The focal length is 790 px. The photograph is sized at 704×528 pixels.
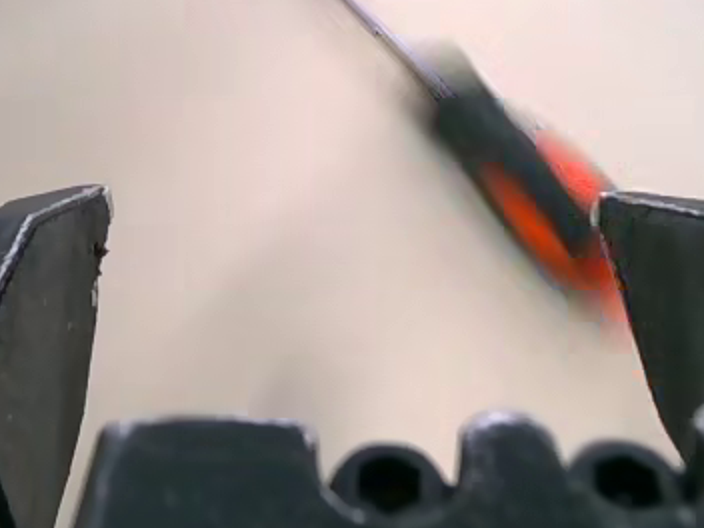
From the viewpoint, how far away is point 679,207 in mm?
88

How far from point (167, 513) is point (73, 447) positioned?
4.3cm

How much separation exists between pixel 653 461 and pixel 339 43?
8.77 inches

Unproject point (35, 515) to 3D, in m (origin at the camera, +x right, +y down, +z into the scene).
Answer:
(-0.029, 0.023, 0.072)

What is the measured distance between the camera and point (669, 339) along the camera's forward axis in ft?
0.303

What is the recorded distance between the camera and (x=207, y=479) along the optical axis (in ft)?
0.162

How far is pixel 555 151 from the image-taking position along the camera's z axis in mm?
220

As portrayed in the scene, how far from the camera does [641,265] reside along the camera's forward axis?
0.321ft

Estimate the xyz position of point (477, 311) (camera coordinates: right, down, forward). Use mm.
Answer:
(30, 10, 190)

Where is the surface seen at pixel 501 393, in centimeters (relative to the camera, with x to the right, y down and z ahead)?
(3.2, 2.7, 17.4)

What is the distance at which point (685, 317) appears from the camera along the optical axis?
0.288 ft

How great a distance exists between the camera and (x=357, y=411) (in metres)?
0.162

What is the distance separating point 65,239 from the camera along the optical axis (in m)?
0.085

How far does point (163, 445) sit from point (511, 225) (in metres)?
0.171

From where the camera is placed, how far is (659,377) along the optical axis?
0.095m
